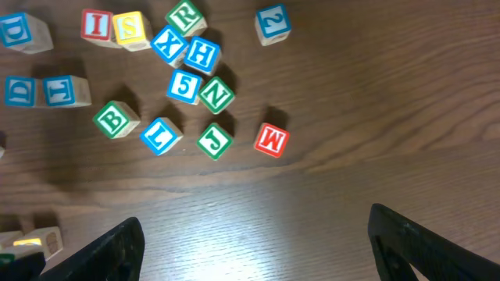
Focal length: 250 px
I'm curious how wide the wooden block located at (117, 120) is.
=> About 0.038 m
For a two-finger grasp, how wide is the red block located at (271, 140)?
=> About 0.031 m
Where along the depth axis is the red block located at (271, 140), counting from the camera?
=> About 0.274 m
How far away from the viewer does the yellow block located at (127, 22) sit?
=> About 0.261 m
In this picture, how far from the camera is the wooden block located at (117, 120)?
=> About 0.269 m
